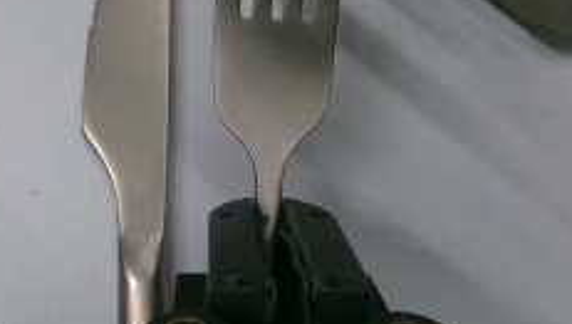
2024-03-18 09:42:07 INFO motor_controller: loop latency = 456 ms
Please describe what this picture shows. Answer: The picture shows a gripper with its jaws around the handle of a metal fork, beside a metal knife on a plain surface.
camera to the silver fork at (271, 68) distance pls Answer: approximately 98 mm
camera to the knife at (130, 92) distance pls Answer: approximately 128 mm
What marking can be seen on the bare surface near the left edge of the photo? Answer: There is a small dark speck on the surface.
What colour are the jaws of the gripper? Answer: Black
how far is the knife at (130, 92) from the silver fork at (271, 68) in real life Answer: approximately 46 mm
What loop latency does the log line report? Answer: The log line reports a loop latency of 456 ms.
